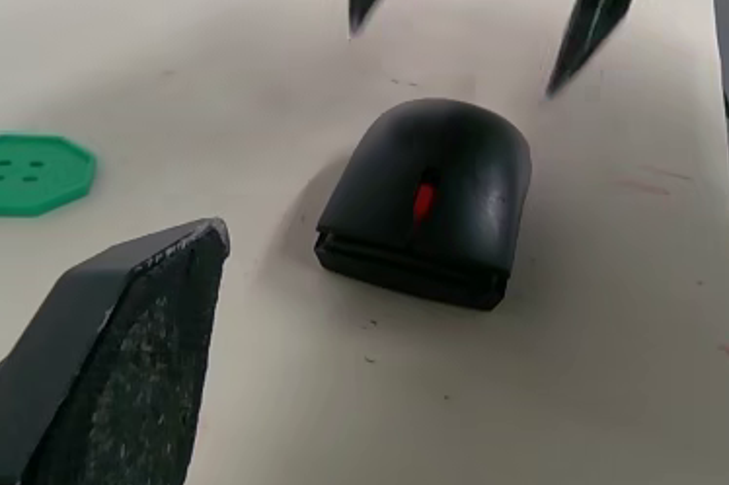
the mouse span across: 2.3 inches.
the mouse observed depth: 9.1 inches.
